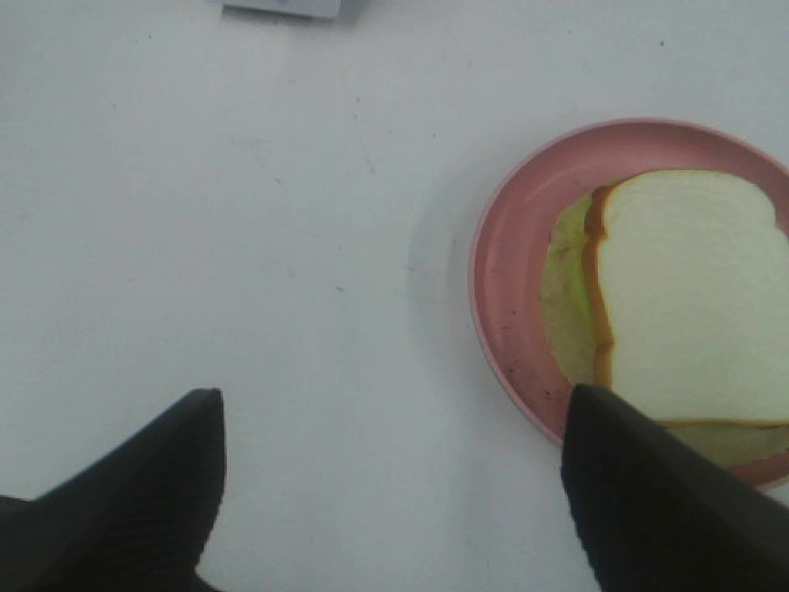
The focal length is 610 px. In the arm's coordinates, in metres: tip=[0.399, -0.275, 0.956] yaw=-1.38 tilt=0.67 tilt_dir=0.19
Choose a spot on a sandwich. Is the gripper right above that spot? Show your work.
Sandwich: pixel (679, 308)
Spot straight below the gripper: (386, 452)
Gap right in the picture ~ 0.143 m
Gap up in the picture ~ 0.066 m
Picture right, in the arm's axes = (cos(yaw), sin(yaw)) = (cos(-1.38), sin(-1.38)) = (0.190, -0.982)
Picture up, in the arm's axes = (-sin(yaw), cos(yaw)) = (0.982, 0.190)
Move = gap right * picture right + gap up * picture up = 0.143 * (0.190, -0.982) + 0.066 * (0.982, 0.190) = (0.092, -0.128) m
Goal = tip + move = (0.399, -0.275) + (0.092, -0.128) = (0.491, -0.403) m
Length of the move = sqrt(0.092**2 + (-0.128)**2) = 0.158 m
Lined up (within 0.02 m)? 0.158 >= 0.02, so no
